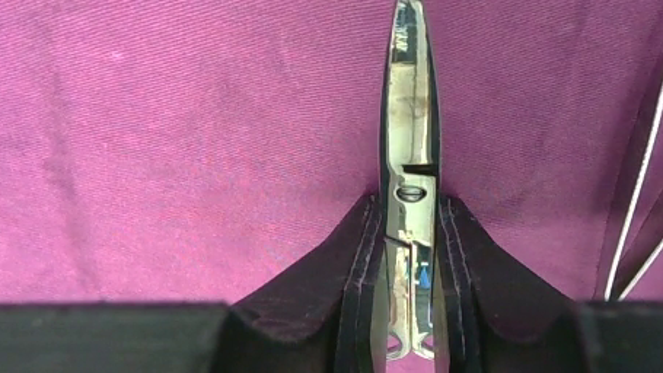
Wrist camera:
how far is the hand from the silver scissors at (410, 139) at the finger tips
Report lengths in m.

0.03 m

